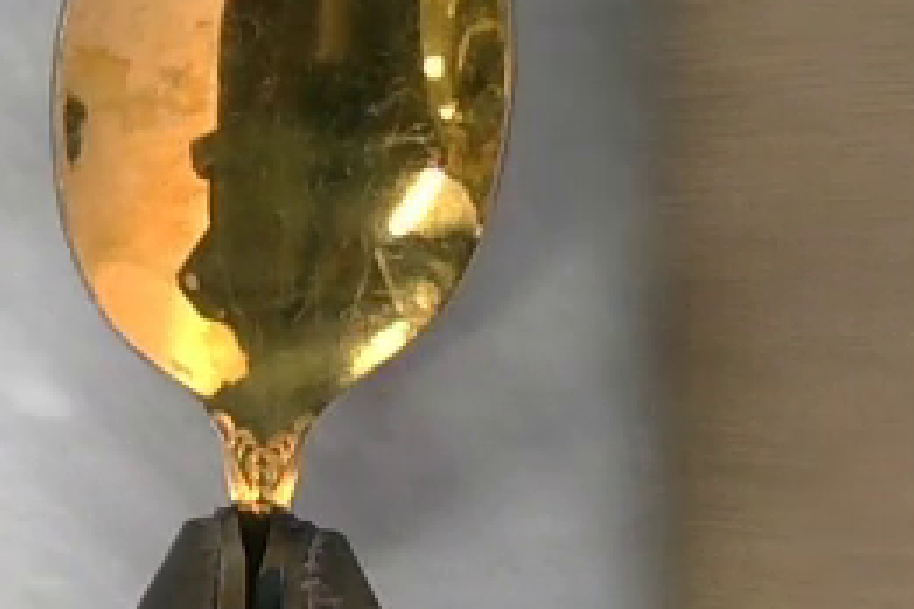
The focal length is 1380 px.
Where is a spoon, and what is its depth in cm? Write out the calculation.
Pixel: (281, 57)
Edges: (54, 117), (506, 117)
Size in pixels = 506 - 54 = 452 px
Real size ≈ 4.2 cm
Depth = focal length * real size / size in pixels = 1380 * 4.2 / 452 = 12.8 cm
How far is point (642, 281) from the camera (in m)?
0.163
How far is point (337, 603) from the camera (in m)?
0.113
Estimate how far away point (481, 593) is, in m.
0.175
